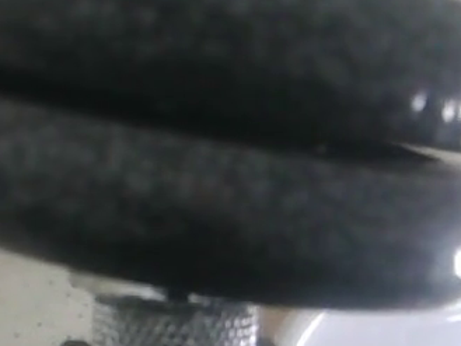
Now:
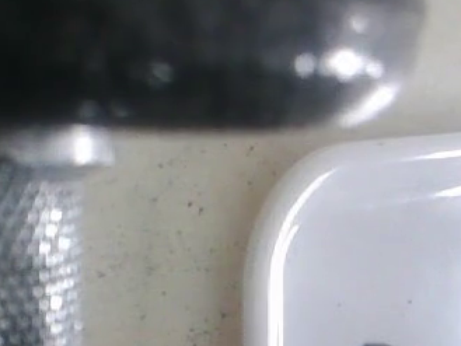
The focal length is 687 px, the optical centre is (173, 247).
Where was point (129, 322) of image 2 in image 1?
out of view
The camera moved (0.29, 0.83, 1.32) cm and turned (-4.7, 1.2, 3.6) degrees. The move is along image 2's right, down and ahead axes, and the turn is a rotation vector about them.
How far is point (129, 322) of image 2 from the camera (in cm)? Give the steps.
Match in image 1: out of view, so can't triangulate
Depth by eye ≈ 11.9 cm
